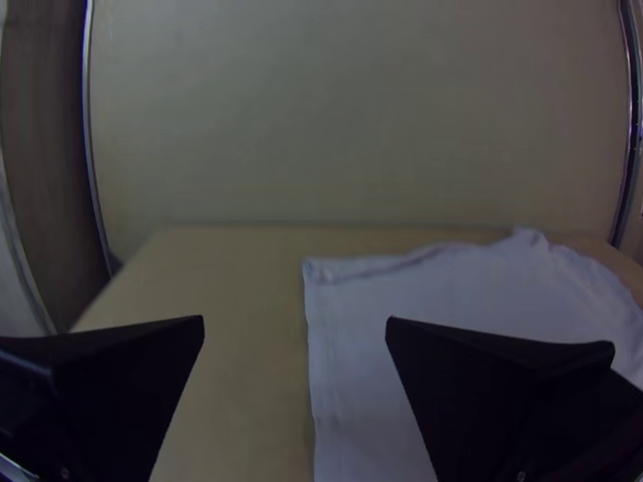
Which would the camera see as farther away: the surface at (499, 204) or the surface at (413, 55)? The surface at (499, 204) sits farther back.
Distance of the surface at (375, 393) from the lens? About 0.235 m from the camera.
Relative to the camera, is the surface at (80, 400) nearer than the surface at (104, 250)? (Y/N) Y
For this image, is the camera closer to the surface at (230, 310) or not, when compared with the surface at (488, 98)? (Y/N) Y
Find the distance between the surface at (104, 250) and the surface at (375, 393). roughly 0.652 m
